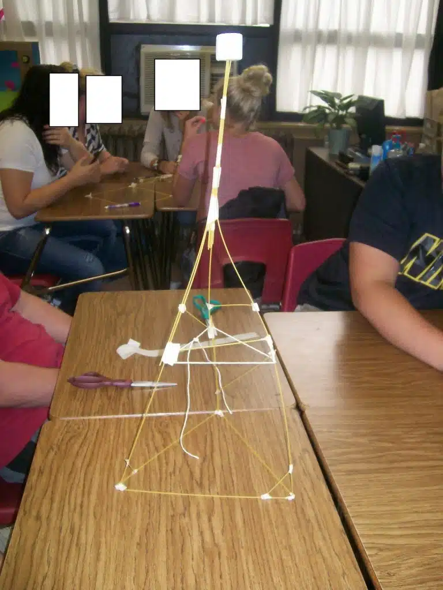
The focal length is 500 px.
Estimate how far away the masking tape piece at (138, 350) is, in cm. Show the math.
Opposite edges: (117, 348), (248, 341)
True size parallel to the image plane ≈ 27.5 cm
Apparent size = √((248 − 117)² + (348 − 341)²) = 131 px
Distance = focal length × true size ÷ apparent size = 500 × 27.5 ÷ 131 = 105.0 cm
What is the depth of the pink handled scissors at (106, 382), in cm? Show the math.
Opposite edges: (69, 383), (175, 383)
True size parallel to the image plane ≈ 19.6 cm
Apparent size = 175 − 69 = 106 px
Distance = focal length × true size ÷ apparent size = 500 × 19.6 ÷ 106 = 92.5 cm
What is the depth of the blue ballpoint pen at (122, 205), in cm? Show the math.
Opposite edges: (105, 207), (140, 204)
True size parallel to the image plane ≈ 16.3 cm
Apparent size = √((140 − 105)² + (207 − 204)²) = 35 px
Distance = focal length × true size ÷ apparent size = 500 × 16.3 ÷ 35 = 232.9 cm
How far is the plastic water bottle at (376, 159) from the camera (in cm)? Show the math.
Opposite edges: (372, 145), (371, 173)
True size parallel to the image plane ≈ 15.9 cm
Apparent size = √((372 − 371)² + (173 − 145)²) = 28 px
Distance = focal length × true size ÷ apparent size = 500 × 15.9 ÷ 28 = 283.9 cm
